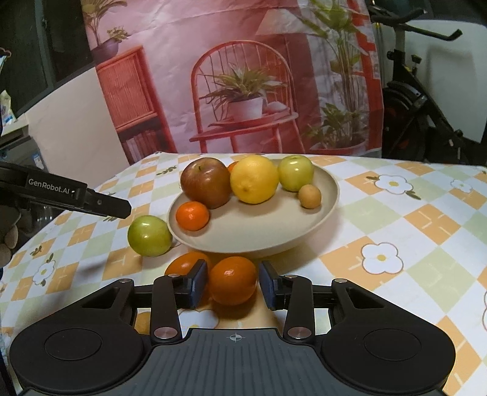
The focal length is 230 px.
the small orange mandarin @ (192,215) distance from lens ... 9.7 inches.
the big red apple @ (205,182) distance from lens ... 10.2 inches.
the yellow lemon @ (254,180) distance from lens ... 9.5 inches.
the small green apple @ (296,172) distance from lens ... 10.1 inches.
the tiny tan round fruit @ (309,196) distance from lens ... 9.2 inches.
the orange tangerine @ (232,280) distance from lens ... 5.4 inches.
